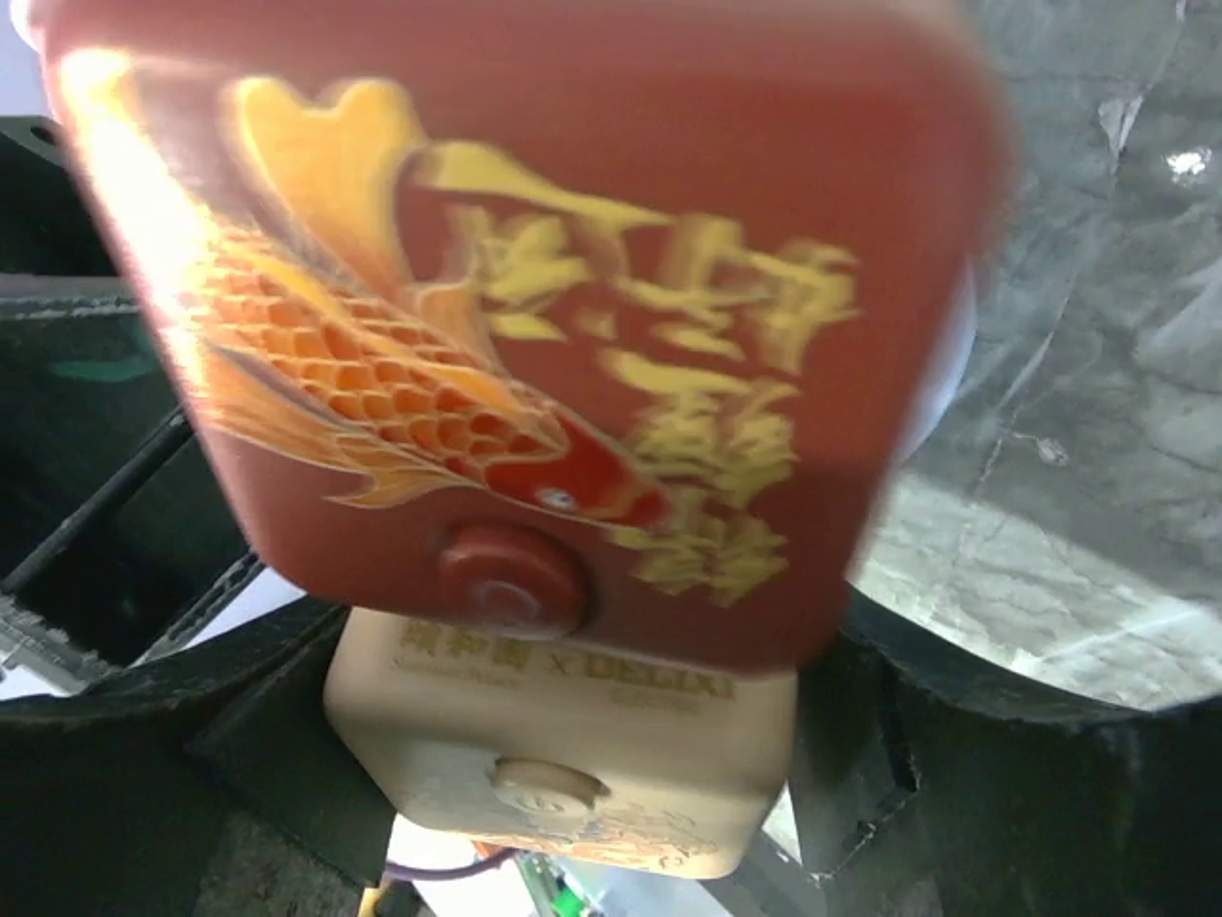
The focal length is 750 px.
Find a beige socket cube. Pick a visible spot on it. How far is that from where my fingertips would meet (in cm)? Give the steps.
Where the fingertips would meet: pixel (598, 548), depth ≈ 14.9 cm
Beige socket cube: pixel (566, 749), depth ≈ 8.9 cm
Forward = object depth − fingertip depth = 8.9 − 14.9 = -6.0 cm
Right of the fingertips ≈ -0.2 cm
Down from the fingertips ≈ 1.7 cm
Distance = √(forward² + right² + down²) = √((-6.0)² + (-0.2)² + 1.7²) = 6.2 cm
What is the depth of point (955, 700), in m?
0.068
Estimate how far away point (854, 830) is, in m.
0.084
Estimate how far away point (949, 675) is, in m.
0.077
